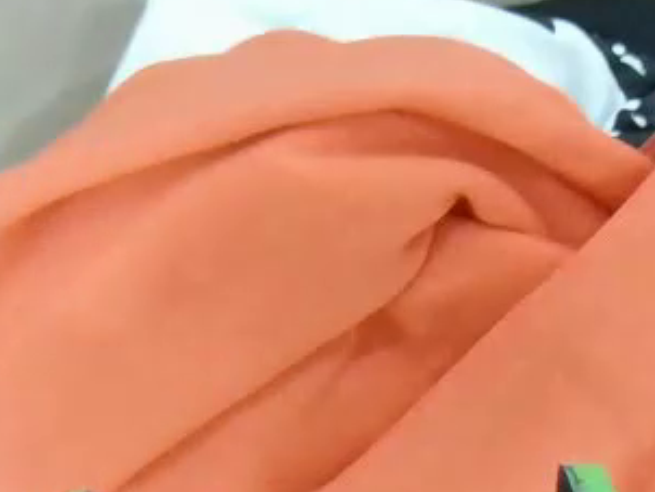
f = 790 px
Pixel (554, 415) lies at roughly 15.7 centimeters from the camera.
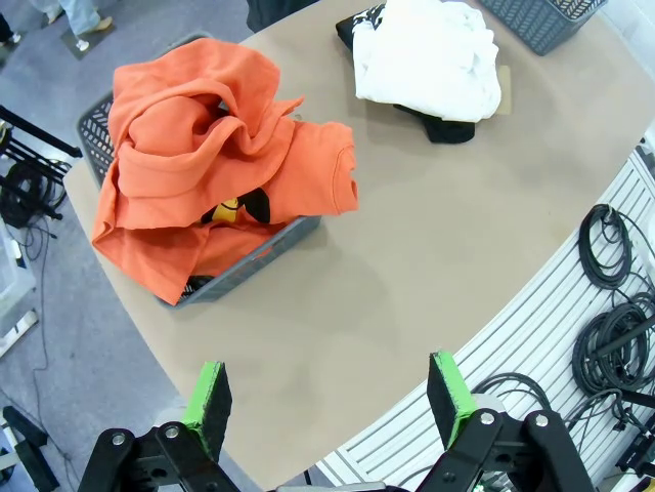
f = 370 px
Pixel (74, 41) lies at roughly 157.0 centimeters from the camera.
